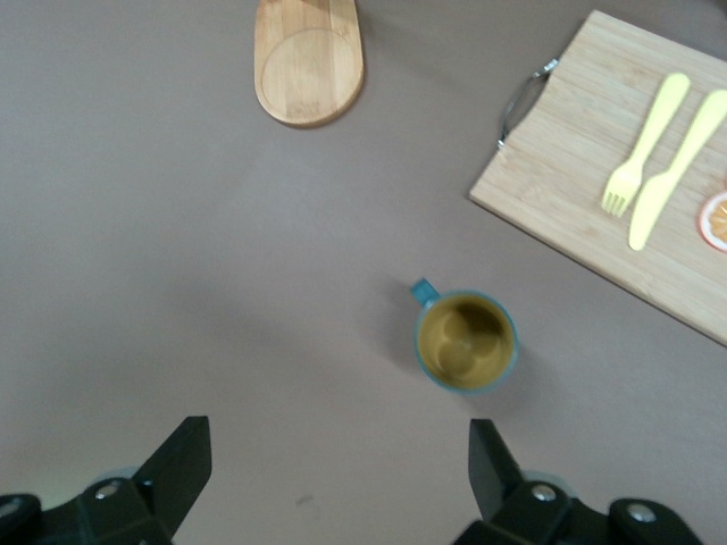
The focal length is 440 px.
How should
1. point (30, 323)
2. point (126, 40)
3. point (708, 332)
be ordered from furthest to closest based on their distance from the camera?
point (126, 40), point (30, 323), point (708, 332)

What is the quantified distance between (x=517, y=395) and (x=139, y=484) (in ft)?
1.24

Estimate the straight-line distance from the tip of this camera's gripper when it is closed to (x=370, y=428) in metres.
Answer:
0.30

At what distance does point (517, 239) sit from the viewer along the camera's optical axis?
0.45m

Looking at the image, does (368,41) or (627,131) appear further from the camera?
(368,41)

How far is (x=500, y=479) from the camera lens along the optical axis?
114 millimetres

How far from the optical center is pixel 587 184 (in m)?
0.43

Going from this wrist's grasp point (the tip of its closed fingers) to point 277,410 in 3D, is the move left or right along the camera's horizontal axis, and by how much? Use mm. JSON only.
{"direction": "left", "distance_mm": 86}

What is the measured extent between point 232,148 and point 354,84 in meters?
0.17

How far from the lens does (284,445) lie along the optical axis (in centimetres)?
46.6

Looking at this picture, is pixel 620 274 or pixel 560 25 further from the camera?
pixel 560 25

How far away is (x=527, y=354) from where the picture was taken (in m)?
0.43

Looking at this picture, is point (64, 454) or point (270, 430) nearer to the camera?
point (270, 430)

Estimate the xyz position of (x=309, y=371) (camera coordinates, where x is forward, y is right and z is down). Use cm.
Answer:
(47.4, -6.2, 10.2)

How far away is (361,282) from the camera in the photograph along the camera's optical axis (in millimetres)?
480

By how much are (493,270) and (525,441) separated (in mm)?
168

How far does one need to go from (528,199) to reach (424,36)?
237 millimetres

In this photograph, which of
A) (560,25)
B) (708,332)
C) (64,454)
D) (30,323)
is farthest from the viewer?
(30,323)

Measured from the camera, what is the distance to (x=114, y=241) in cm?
55.7

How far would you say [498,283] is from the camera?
449 mm

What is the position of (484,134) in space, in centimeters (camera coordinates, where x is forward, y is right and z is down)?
(47.9, 12.8, -15.6)

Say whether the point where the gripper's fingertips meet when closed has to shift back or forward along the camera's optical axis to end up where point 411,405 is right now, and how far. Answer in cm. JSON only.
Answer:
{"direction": "forward", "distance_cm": 28.2}

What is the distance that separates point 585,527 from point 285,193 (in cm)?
46.9

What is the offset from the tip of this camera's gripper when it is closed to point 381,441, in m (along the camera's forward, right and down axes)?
(0.282, 0.025, 0.104)

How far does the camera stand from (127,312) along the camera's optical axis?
53.5cm

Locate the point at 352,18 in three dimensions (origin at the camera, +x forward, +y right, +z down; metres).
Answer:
(0.527, -0.017, -0.312)

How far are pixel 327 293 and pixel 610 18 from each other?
0.41 m
